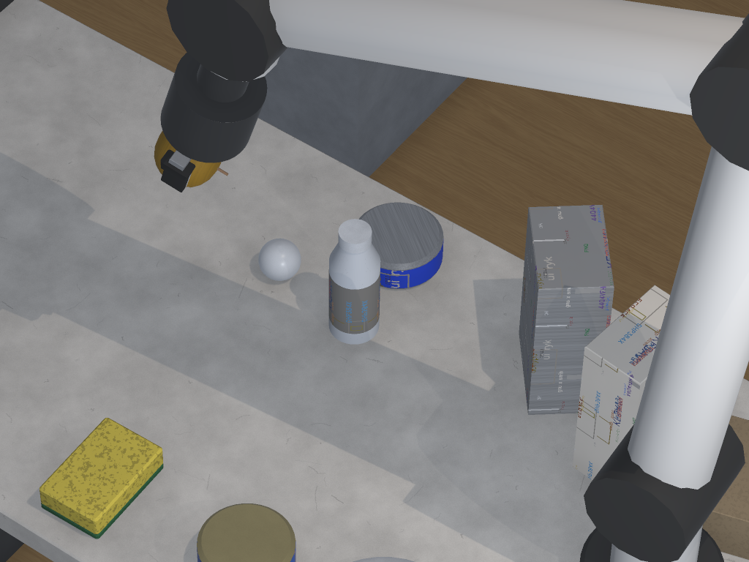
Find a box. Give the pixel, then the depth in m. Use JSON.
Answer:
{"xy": [562, 301], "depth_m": 2.626}

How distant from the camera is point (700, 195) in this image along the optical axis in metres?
2.214

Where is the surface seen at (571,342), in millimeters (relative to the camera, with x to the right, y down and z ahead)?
(173, 54, 2668)

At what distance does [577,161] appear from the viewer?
4.108 metres

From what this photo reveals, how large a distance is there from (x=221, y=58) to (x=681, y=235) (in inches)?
68.81

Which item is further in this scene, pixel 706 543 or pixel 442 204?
pixel 442 204

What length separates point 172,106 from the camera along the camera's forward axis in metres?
2.482

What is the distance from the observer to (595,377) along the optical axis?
2.595 meters

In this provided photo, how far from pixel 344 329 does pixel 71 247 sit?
28.4 centimetres

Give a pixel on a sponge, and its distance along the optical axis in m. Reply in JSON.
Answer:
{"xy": [102, 478], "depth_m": 2.655}

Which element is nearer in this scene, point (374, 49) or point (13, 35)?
point (374, 49)

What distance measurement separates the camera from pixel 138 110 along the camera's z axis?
298.7 cm

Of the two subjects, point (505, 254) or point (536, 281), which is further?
point (505, 254)

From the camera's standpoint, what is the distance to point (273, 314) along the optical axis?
9.245 ft

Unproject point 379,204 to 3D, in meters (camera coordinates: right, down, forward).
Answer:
(0.005, -0.073, 2.910)

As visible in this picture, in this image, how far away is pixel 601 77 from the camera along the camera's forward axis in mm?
2160

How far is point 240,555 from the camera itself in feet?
8.512

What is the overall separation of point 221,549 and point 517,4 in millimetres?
631

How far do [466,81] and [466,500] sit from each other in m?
1.597
